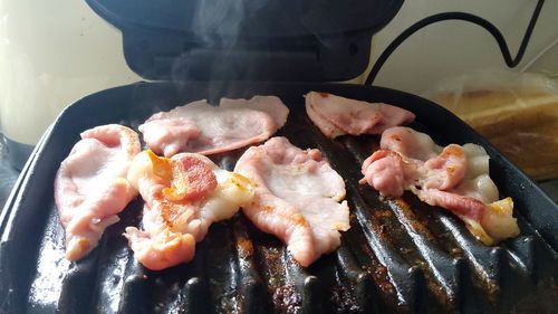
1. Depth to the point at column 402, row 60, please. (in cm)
66.2 cm
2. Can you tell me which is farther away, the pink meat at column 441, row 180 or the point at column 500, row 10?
The point at column 500, row 10
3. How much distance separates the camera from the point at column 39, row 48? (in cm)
57.0 cm
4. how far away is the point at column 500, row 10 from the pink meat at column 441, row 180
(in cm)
21.9 cm
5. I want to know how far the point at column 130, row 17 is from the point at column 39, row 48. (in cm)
6.6 cm
